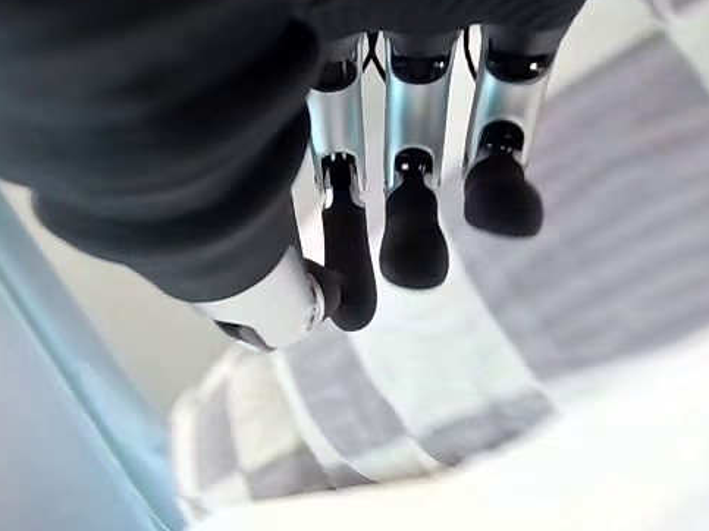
<question>Is the point at 637,33 further away from the camera than the point at 197,257?</question>
<answer>yes</answer>
<question>Is the point at 626,231 further away from the camera than the point at 266,324?</question>
<answer>yes</answer>
<question>Is the point at 173,231 further away from the camera than the point at 423,185?</question>
<answer>no</answer>
<question>What is the direct line distance between the point at 642,477 and the point at 266,324? [centimetres]</question>
<answer>34.1</answer>
<question>In the actual world, the point at 626,231 is how far from the point at 423,185? [centimetres]</question>
<answer>28.3</answer>
<question>What's the 3D distance the point at 173,231 to the point at 637,33? [centimetres]</question>
<answer>43.2</answer>
